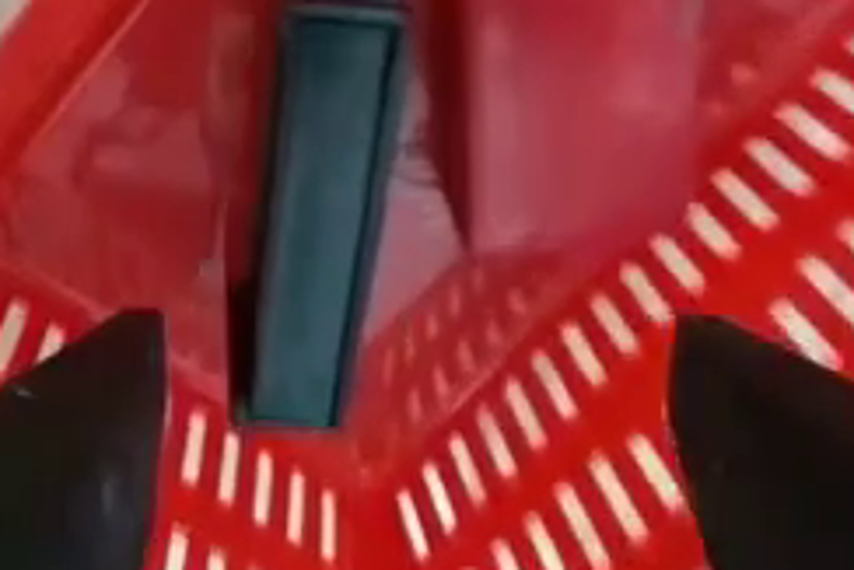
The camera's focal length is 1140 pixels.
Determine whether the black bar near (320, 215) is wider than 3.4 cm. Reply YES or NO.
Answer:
NO
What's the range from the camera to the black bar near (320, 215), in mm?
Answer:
142 mm
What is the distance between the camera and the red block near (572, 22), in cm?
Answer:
16 cm
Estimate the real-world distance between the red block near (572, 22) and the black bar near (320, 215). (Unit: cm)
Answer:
5 cm
